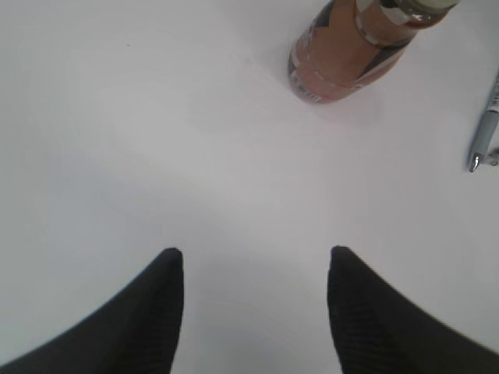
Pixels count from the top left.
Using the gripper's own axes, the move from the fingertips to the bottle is 5.4 cm right, 6.6 cm up and 11.8 cm forward.
